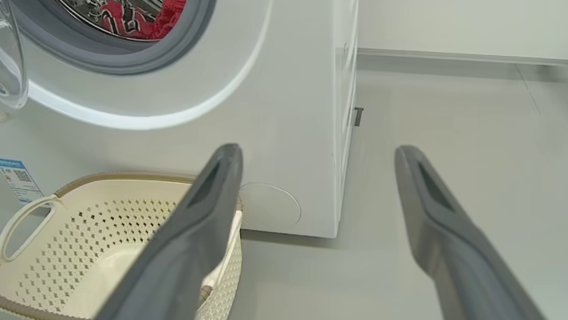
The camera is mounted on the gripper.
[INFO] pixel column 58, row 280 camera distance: 56.9 centimetres.
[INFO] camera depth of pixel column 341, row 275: 59.7 centimetres.
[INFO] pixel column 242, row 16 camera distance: 43.4 centimetres.
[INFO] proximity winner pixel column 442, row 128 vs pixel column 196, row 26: Pixel column 196, row 26.
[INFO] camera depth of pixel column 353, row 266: 61.0 centimetres.
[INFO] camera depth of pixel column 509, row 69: 111.0 centimetres.
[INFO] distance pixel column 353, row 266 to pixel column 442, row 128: 45.5 centimetres.
